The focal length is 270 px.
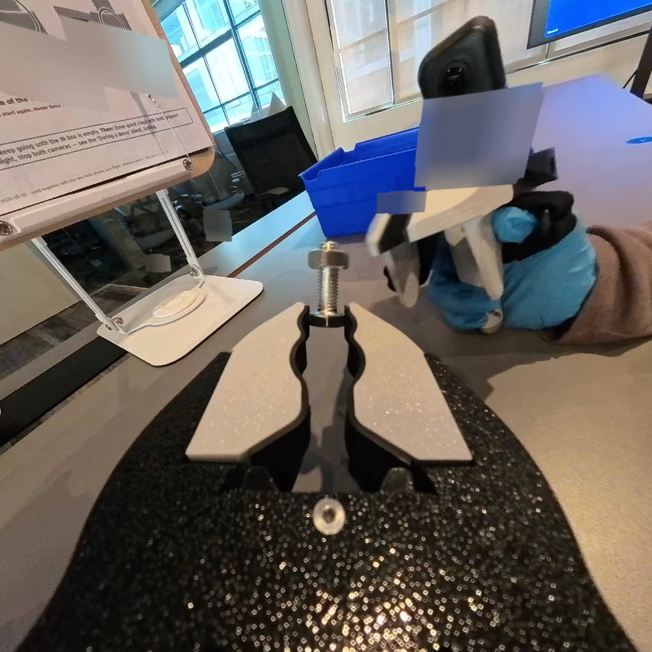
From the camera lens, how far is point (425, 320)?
245 millimetres

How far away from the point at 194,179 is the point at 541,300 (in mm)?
3789

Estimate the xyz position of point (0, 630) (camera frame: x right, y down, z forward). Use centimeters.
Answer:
(-16.9, 15.8, 14.2)

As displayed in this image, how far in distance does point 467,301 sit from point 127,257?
3.97 metres

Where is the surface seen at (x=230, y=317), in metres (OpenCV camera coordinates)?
(-0.116, -0.010, 0.332)

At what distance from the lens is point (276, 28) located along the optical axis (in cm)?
328.1

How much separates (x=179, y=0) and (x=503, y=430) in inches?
242.39

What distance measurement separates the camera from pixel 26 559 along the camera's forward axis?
16.8 cm

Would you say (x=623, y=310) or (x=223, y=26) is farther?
(x=223, y=26)

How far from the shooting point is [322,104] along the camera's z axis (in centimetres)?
373.1

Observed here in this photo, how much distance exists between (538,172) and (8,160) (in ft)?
1.29

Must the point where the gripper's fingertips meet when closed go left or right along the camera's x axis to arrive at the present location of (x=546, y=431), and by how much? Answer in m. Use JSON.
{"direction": "right", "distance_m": 0.121}

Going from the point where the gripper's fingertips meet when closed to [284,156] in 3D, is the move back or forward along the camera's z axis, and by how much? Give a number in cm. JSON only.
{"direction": "forward", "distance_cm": 141.6}

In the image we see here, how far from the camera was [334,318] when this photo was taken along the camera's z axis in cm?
12.0

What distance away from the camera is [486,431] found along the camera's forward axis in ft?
0.23

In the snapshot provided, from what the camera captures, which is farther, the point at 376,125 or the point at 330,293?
the point at 376,125

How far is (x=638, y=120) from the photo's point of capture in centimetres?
53.6

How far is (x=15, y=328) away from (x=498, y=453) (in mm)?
3978

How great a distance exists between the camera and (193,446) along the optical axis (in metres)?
0.07

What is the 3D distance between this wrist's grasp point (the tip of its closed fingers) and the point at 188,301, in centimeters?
30.3

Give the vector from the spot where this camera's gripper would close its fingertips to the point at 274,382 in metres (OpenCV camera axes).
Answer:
(-0.016, 0.026, -0.061)

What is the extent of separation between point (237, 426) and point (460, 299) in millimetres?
182

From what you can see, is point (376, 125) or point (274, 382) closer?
point (274, 382)

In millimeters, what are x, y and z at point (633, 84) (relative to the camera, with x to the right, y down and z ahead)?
(1980, -1554, 1760)

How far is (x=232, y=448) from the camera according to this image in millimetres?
65

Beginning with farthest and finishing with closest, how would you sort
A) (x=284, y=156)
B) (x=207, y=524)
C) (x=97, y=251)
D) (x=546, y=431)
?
(x=97, y=251) → (x=284, y=156) → (x=546, y=431) → (x=207, y=524)

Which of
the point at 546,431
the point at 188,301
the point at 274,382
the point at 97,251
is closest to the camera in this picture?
the point at 274,382
